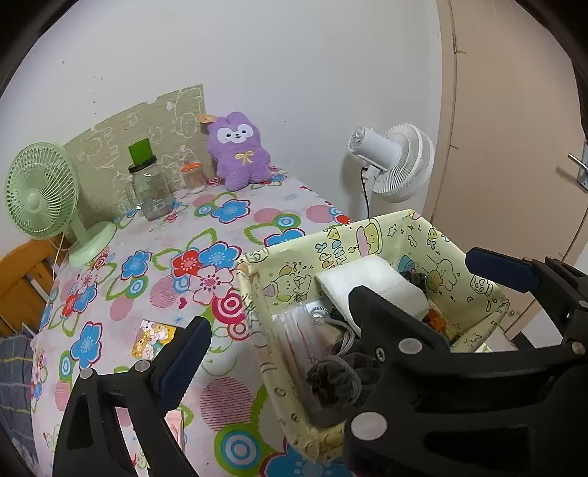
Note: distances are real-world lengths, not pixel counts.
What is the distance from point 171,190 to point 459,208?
49.15 inches

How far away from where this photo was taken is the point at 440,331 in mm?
179

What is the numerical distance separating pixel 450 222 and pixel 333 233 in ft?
3.800

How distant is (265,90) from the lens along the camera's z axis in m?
0.512

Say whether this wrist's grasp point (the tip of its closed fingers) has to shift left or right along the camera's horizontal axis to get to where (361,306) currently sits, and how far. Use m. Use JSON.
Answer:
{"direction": "right", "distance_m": 0.028}

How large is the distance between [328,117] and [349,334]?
2.339ft

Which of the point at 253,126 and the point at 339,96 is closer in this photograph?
the point at 253,126

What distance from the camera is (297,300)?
0.233 metres

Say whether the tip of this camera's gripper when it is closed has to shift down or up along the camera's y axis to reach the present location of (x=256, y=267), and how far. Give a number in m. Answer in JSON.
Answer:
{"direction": "up", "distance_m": 0.026}

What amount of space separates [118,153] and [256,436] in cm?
67.3

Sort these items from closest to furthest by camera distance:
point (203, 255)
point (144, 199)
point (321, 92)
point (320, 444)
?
point (320, 444), point (203, 255), point (144, 199), point (321, 92)

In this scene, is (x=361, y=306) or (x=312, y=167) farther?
(x=312, y=167)

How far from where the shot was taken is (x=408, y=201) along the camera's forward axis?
1.103 m

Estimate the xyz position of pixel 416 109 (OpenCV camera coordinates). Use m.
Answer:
(0.544, -0.670, 0.759)

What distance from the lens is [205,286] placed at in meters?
0.295

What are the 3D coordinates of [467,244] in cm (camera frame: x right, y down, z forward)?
(90.3, -6.2, 94.7)

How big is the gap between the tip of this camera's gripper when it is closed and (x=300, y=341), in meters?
0.080

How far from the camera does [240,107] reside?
1.689 ft

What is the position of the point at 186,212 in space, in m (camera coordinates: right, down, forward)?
(-0.247, -0.099, 0.458)

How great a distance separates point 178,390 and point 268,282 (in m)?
0.141

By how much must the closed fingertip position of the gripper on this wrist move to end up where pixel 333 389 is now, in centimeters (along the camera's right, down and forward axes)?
(2.5, 5.3, 0.0)

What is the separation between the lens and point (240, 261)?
180mm

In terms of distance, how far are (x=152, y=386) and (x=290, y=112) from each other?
0.719 metres

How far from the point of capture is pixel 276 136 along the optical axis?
61.9 centimetres

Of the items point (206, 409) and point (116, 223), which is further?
point (116, 223)

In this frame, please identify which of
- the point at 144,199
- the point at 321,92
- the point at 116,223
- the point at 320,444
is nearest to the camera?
the point at 320,444

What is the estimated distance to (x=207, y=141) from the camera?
533 millimetres
